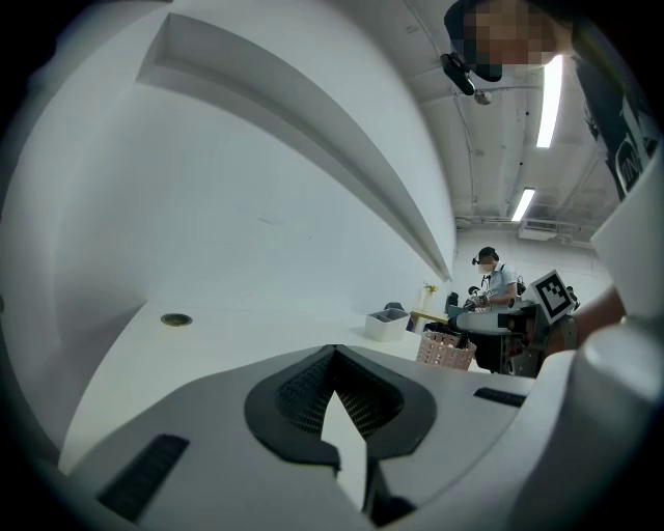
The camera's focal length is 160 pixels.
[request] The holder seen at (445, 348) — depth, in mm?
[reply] Around 174 millimeters.
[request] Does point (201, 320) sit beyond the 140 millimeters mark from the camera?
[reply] yep
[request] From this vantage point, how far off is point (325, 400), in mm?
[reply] Roughly 88 millimeters from the viewpoint.
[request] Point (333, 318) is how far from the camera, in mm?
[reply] Point (333, 318) sits about 615 millimeters away.
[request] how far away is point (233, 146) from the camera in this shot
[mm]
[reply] I'd estimate 353 millimeters.
